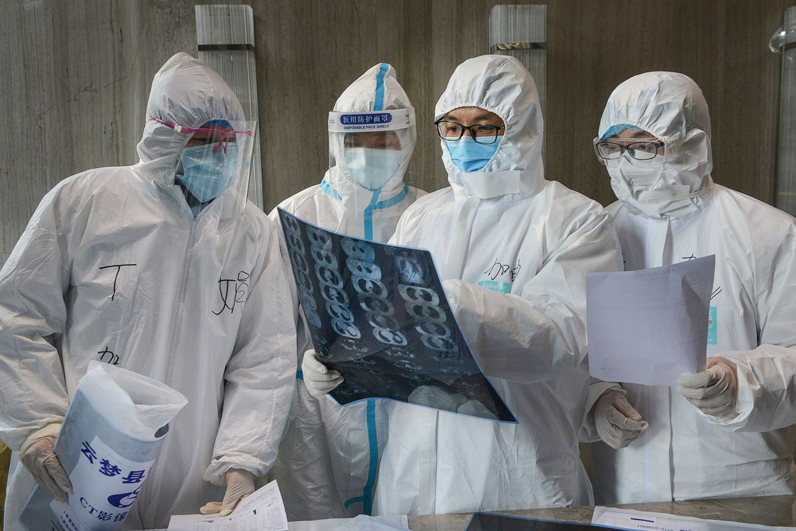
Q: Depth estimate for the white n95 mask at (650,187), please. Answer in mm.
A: Its depth is about 1646 mm.
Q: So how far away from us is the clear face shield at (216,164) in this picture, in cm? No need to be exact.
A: Looks like 155 cm.
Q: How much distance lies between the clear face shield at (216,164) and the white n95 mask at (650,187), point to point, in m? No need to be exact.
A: It comes to 0.81 m.
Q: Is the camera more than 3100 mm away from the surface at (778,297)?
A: no
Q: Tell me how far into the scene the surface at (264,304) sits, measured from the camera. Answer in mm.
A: Close to 1612 mm.
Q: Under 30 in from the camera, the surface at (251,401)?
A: no
